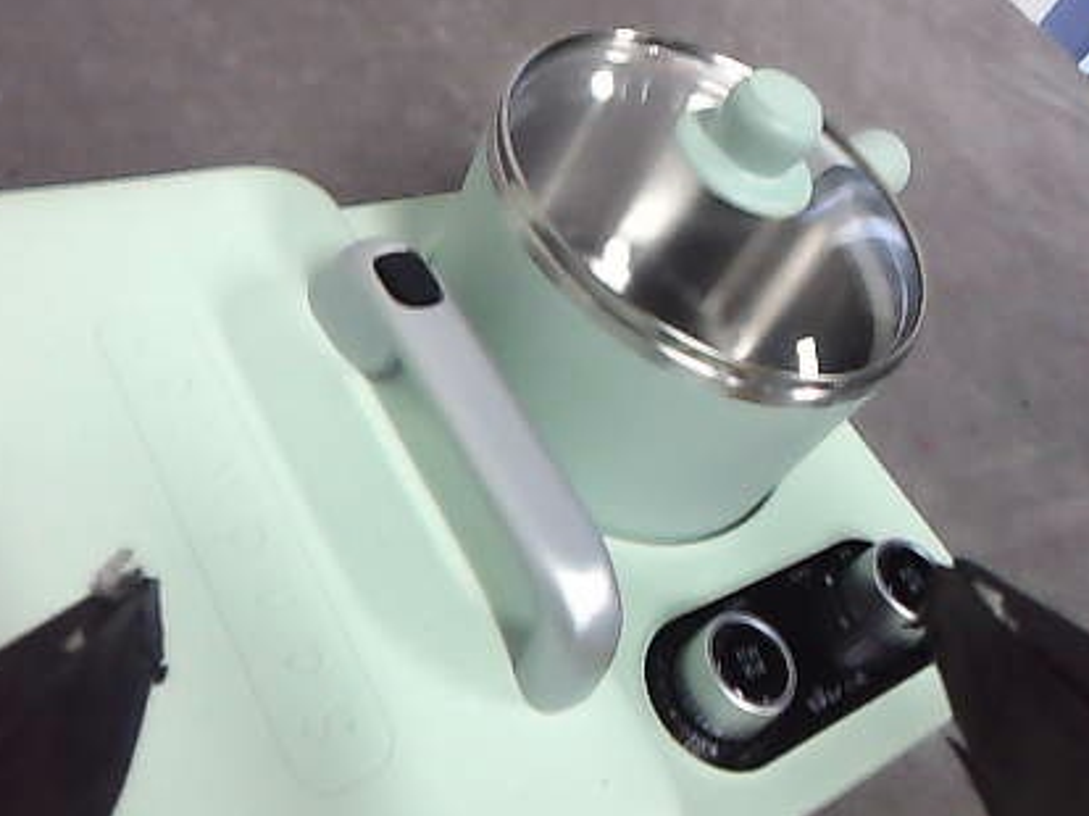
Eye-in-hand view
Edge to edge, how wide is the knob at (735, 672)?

3.8cm

